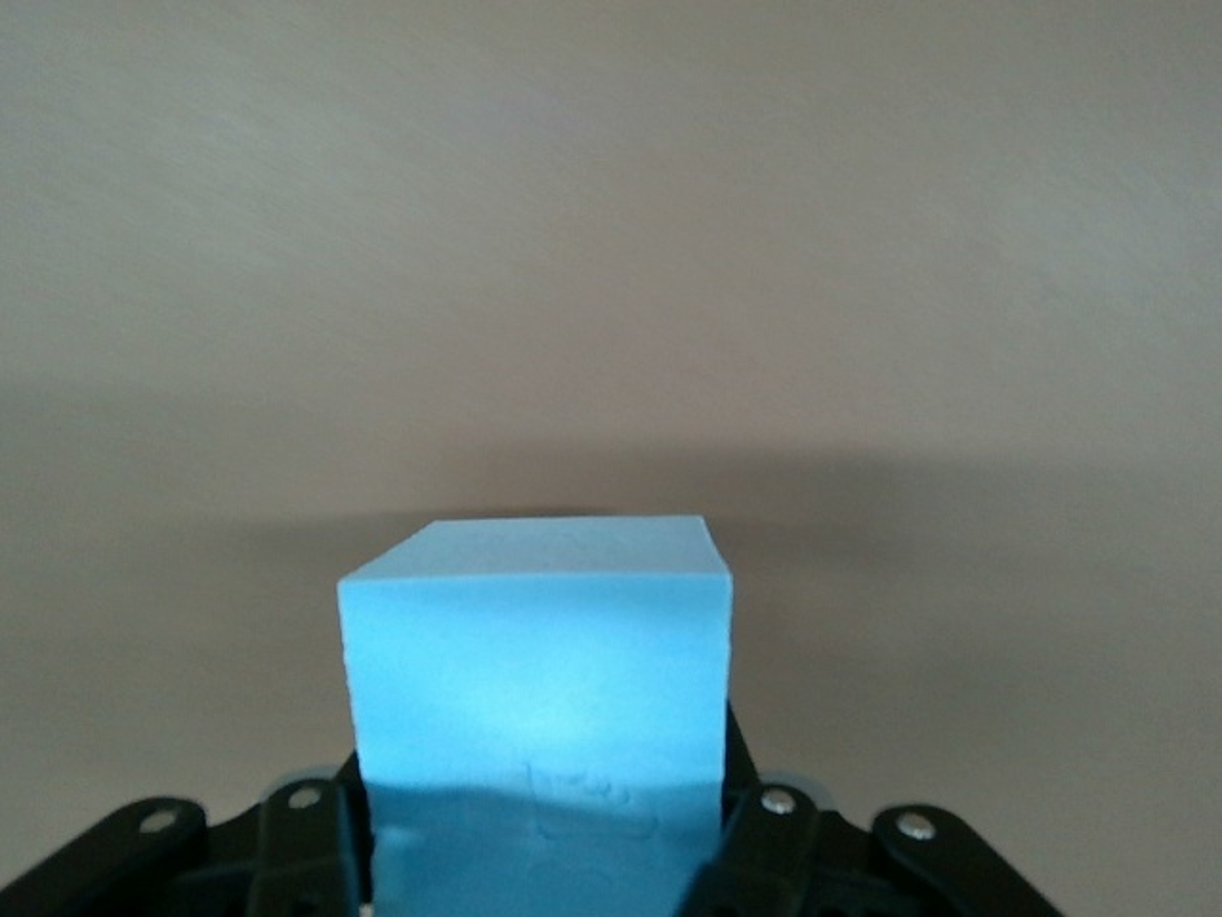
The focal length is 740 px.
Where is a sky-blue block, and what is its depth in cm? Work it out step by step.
Location: (537, 663)
Endpoints: (354, 716), (724, 716)
Size in the image = 724 - 354 = 370 px
Real size ≈ 5.8 cm
Depth = focal length * real size / size in the image = 740 * 5.8 / 370 = 11.6 cm
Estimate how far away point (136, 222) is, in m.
0.177
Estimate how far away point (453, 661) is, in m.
0.113
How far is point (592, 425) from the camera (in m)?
0.190
